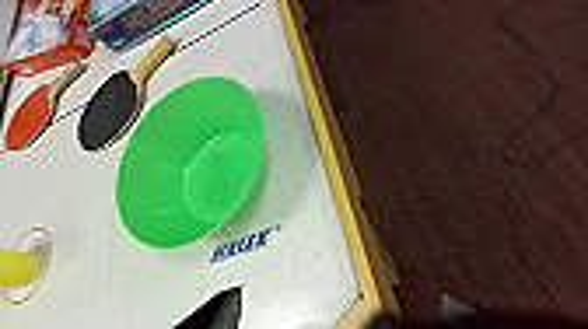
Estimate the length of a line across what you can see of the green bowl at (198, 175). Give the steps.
Real size ≈ 16.7 cm
Edges: (154, 108), (227, 219)
Size in the image = √((227 − 154)² + (219 − 108)²) = 133 px
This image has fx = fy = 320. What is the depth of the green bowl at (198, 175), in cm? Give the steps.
Depth = focal length × real size ÷ size in the image = 320 × 16.7 ÷ 133 = 40.2 cm
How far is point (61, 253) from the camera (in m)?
0.480
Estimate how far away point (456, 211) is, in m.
0.964
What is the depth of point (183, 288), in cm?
37.0
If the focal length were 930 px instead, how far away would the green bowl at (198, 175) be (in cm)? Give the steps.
Depth = focal length × real size ÷ size in the image = 930 × 16.7 ÷ 133 = 116.8 cm
